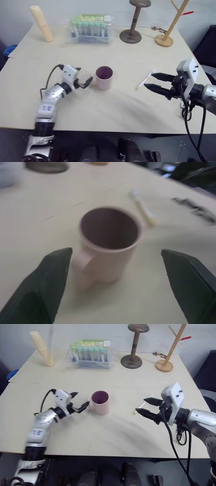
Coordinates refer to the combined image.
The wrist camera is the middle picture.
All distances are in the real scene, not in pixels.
What is the direct line distance between point (205,279) and point (55,311)? Tell me briefly. Close to 77 mm.
Can you measure point (193,280) to point (47,266)? Tell me briefly. Around 74 mm.
how far apart point (138,223) and point (109,209)
Tell me briefly. They're about 47 mm apart.
Please tell me the depth of point (193,280) as seen from the camera. Tell me briefly. Point (193,280) sits about 67 mm away.
